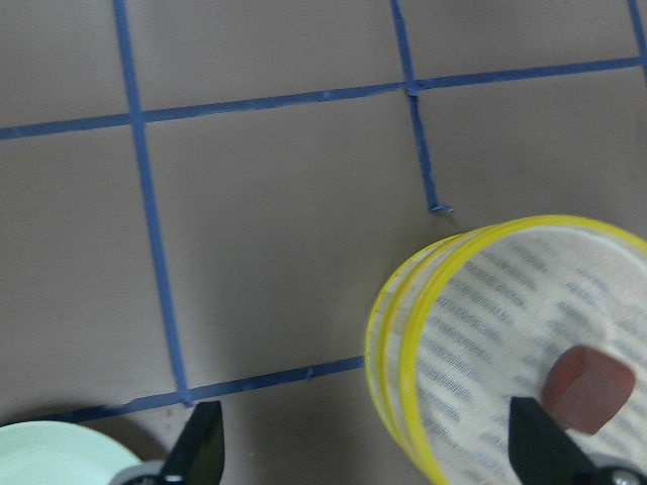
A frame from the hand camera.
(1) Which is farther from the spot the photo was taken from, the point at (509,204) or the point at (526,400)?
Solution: The point at (509,204).
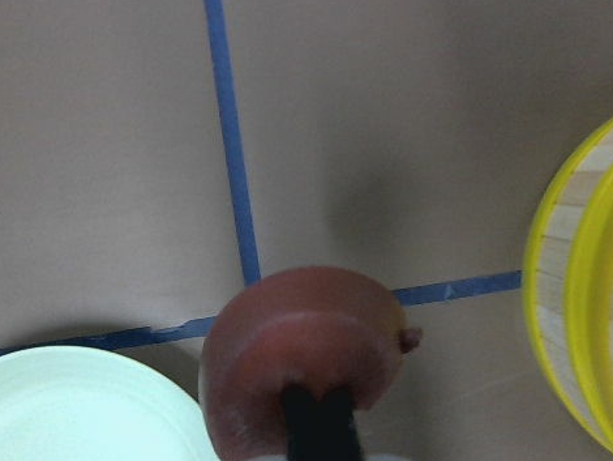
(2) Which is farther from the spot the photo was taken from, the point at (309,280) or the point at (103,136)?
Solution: The point at (103,136).
